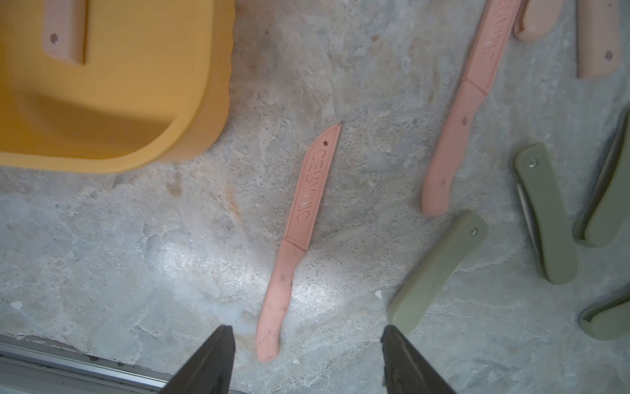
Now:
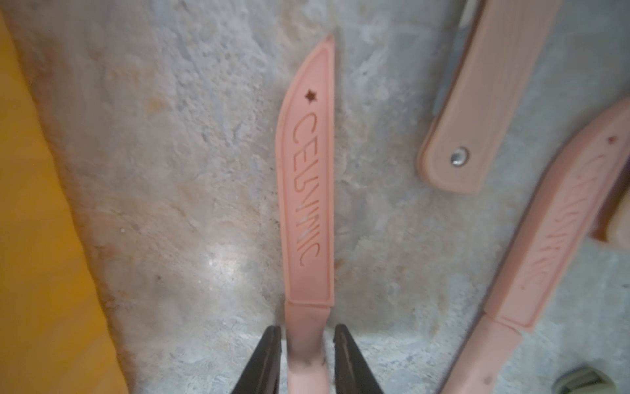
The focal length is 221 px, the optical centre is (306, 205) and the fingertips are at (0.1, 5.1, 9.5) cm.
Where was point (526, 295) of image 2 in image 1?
[483, 67]
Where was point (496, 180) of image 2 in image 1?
out of view
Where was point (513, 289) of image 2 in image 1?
[474, 60]
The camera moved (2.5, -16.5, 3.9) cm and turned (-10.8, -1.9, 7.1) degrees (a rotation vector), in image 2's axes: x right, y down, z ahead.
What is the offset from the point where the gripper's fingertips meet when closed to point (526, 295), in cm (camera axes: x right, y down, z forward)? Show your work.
Same point in image 1: (483, 67)
Lens distortion: small
Without the rotation = (483, 67) rotated by (10.8, 1.9, -7.1) degrees = (502, -33)
Shift in y = -33 − 295 = -328 px
Pixels from centre = -33 − 205 = -238 px
Depth = (focal length × move down − pixels from centre × move ahead) ÷ shift = (221 × (-16.5) − (-238) × 3.9) ÷ (-328) = (-3646.5 − (-928.2)) ÷ (-328) = -2718.3 ÷ (-328) = 8.3 cm
Right of the camera ≈ 8.3 cm
Down from the camera ≈ 3.1 cm
From the fingertips = (right, down, depth) − fingertips = (8.3, 3.1, 8.3) − (0.1, 5.1, 9.5) = (8.2, -2.0, -1.2) cm
Would closing now pinch that exact spot? no
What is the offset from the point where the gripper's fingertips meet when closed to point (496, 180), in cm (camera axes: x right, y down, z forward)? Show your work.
Same point in image 1: out of view, so can't triangulate
Estimated depth ≈ 8.2 cm
Right of the camera = (x − centre x) × depth ÷ focal length = (496 − 306) × 8.2 ÷ 221 = 7.0 cm
Down from the camera = (y − centre y) × depth ÷ focal length = (180 − 205) × 8.2 ÷ 221 = -0.9 cm
From the fingertips = (right, down, depth) − fingertips = (7.0, -0.9, 8.2) − (0.1, 5.1, 9.5) = (6.9, -6.0, -1.3) cm
Would closing now pinch that exact spot? no
